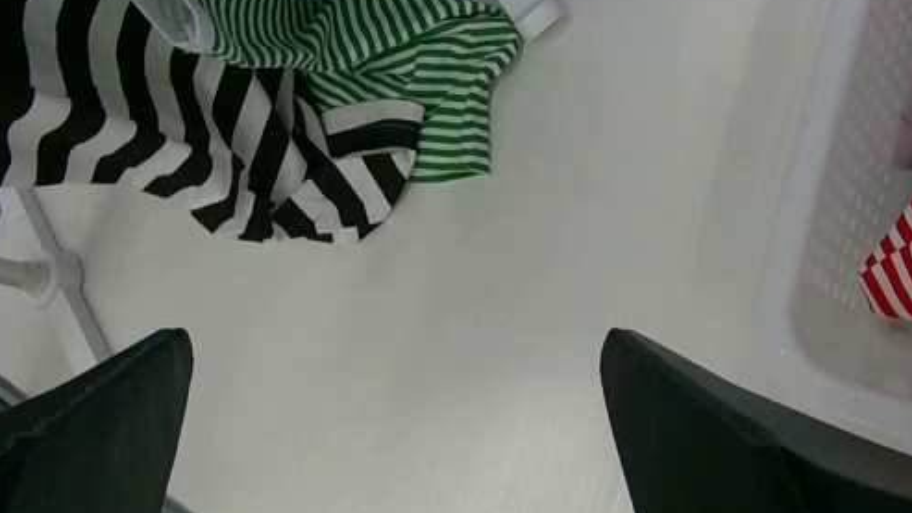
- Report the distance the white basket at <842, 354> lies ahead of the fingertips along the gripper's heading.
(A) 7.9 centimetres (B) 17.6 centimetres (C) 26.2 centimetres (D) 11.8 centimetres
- A
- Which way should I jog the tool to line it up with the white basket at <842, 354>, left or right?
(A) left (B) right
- B
